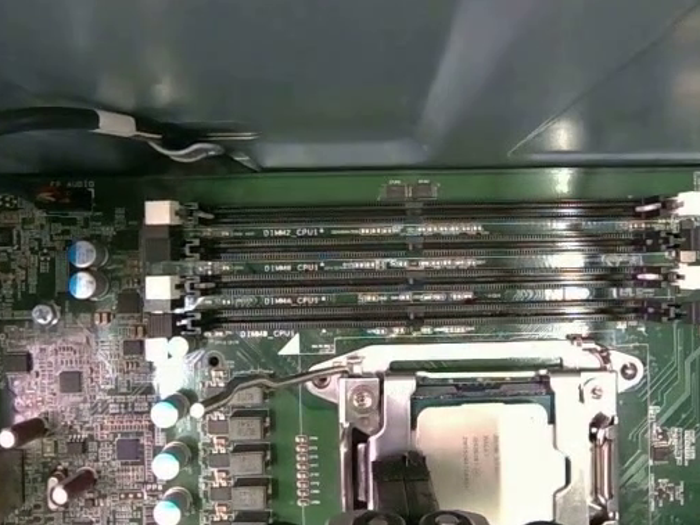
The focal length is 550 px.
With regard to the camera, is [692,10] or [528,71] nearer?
[692,10]

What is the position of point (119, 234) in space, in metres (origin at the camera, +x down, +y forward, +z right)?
(-0.008, 0.169, -0.069)

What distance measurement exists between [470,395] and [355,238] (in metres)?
0.057

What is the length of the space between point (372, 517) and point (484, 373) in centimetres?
6.3

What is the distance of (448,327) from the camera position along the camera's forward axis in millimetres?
165

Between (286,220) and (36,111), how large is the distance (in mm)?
72

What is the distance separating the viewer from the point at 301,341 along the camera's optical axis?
0.548 ft

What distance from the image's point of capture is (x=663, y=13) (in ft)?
0.225

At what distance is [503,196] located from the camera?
0.540 ft

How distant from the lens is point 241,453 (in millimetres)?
161

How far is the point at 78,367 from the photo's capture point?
16.9 centimetres

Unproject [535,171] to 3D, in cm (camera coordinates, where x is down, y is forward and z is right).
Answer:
(-2.8, 16.4, 5.6)

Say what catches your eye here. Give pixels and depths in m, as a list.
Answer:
- socket (356, 401): 0.162 m
- cpu (496, 452): 0.157 m

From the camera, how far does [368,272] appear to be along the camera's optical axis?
16.6cm

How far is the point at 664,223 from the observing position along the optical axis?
15.5 cm

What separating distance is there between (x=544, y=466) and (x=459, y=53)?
0.124 meters

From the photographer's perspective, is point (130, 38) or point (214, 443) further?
point (214, 443)

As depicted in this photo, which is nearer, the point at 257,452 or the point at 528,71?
the point at 528,71
